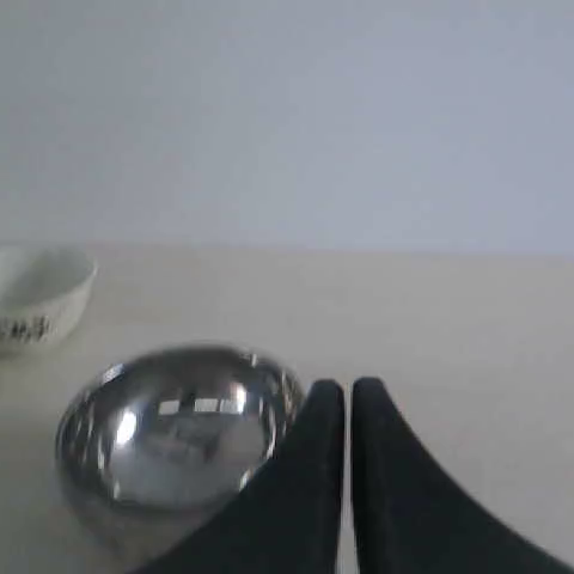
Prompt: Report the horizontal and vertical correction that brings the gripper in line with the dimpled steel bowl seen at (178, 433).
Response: Left: 104 mm, down: 153 mm.

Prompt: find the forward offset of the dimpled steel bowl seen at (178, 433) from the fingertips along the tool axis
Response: 204 mm.

